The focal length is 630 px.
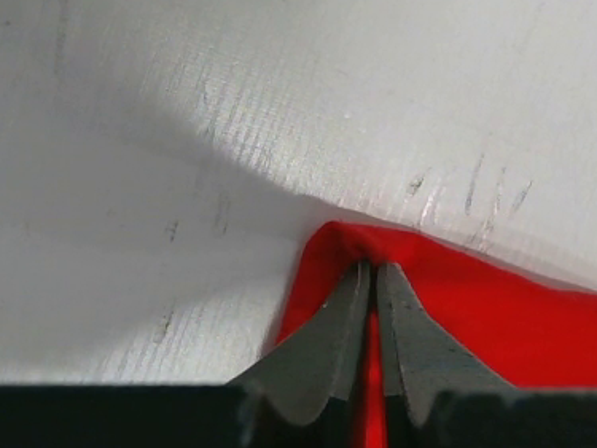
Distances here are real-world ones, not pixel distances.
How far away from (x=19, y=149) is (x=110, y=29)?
27 mm

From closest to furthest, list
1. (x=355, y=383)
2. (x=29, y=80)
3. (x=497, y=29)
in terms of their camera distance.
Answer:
(x=355, y=383) < (x=29, y=80) < (x=497, y=29)

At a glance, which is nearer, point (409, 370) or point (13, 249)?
point (409, 370)

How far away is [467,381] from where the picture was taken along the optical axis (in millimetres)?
78

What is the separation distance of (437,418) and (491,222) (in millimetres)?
152

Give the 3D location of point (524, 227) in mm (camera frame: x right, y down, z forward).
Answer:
(70, 1, 186)

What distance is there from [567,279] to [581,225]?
2.0 centimetres

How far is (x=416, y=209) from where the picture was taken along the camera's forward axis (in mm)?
165

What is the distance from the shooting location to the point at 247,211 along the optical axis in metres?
0.144

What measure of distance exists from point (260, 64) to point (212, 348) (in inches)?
2.64

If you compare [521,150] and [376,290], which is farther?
[521,150]

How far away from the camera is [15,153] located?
119 mm

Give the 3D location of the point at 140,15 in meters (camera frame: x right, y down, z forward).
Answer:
(-0.029, -0.039, 0.119)

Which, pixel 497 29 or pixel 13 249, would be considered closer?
pixel 13 249

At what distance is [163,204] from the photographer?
0.442 ft

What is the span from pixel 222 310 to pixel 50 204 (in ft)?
0.148

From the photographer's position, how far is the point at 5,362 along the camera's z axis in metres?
0.133

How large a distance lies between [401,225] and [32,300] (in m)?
0.088

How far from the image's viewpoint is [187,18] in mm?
123

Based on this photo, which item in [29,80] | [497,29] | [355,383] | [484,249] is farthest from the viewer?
[484,249]

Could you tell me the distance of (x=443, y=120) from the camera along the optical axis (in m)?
0.158

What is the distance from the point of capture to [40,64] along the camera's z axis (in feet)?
0.379

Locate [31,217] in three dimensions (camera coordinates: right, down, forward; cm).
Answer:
(-5.0, -0.1, 12.5)
